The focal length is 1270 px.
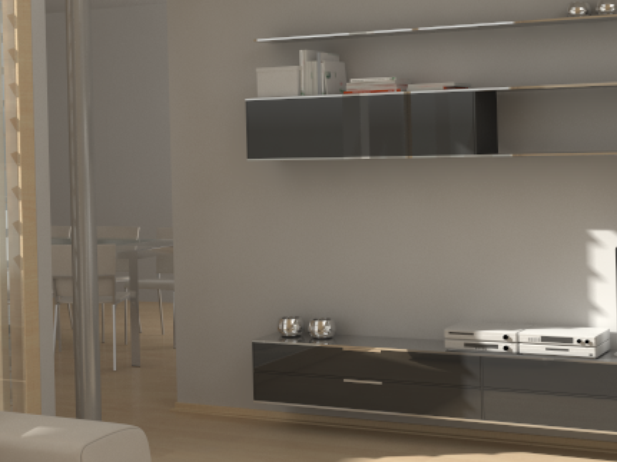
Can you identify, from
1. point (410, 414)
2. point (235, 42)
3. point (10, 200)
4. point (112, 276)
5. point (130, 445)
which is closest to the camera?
point (130, 445)

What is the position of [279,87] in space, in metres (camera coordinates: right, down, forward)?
(-0.14, -0.70, 6.20)

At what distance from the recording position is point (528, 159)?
595 centimetres

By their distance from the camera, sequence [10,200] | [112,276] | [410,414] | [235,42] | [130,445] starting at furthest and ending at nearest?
[112,276], [235,42], [410,414], [10,200], [130,445]

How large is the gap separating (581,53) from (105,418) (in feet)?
10.2

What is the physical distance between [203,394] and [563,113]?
8.06ft

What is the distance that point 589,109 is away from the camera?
228 inches

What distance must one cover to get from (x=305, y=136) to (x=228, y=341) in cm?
129

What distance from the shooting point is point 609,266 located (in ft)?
19.1

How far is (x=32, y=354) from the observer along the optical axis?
578 cm

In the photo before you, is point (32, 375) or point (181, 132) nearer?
point (32, 375)

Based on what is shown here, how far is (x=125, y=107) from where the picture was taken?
11.6 m

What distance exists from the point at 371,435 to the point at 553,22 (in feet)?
7.12

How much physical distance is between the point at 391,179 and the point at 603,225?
106cm

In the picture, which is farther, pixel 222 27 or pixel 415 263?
pixel 222 27

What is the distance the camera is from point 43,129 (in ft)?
19.1

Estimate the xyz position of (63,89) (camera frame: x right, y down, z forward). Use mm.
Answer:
(-2311, -1336, 11867)

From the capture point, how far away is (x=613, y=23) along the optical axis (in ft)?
18.7

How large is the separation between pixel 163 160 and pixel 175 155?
182 inches

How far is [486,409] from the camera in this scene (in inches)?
229

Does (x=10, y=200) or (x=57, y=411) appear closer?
(x=10, y=200)

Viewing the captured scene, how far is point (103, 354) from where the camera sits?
8.82 m

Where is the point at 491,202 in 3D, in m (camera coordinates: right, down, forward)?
(0.87, -0.14, 6.05)
